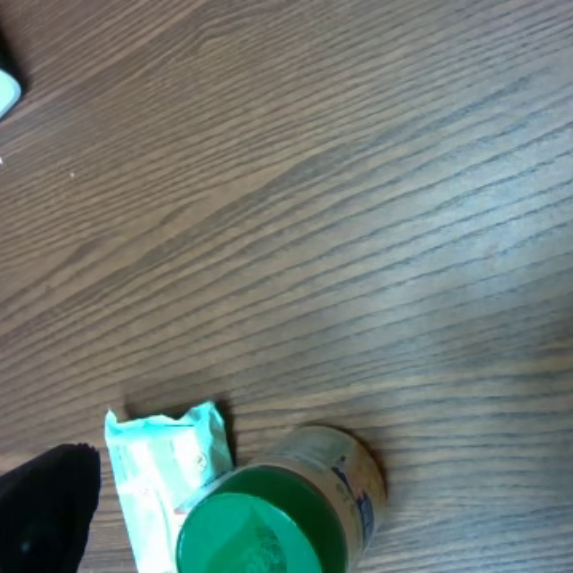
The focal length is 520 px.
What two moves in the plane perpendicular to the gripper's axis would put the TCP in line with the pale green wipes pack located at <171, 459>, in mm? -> 93 millimeters left; 125 millimeters down
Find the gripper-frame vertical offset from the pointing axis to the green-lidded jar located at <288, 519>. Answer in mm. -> 84 millimeters down
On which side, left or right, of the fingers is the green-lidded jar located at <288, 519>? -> left
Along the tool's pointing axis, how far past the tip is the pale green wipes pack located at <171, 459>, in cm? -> 13.6 centimeters
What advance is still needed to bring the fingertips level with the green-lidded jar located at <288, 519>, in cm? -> 6.2 centimeters
